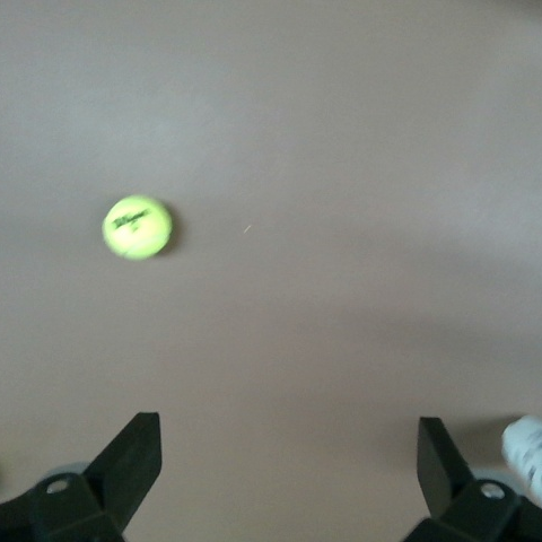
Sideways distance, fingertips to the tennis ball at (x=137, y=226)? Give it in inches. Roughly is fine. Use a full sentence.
The horizontal offset in the image from the tool tip to the tennis ball at (x=137, y=226) is 7 inches left.

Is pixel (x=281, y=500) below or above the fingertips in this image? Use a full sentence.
Pixel (x=281, y=500) appears below the fingertips in the image.

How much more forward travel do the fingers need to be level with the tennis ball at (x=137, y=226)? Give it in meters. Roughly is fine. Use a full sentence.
The gripper's remaining advance to be level with the tennis ball at (x=137, y=226) is 0.32 meters.

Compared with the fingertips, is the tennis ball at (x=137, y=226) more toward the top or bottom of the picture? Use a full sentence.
The tennis ball at (x=137, y=226) is nearer the top of the picture than the fingertips.

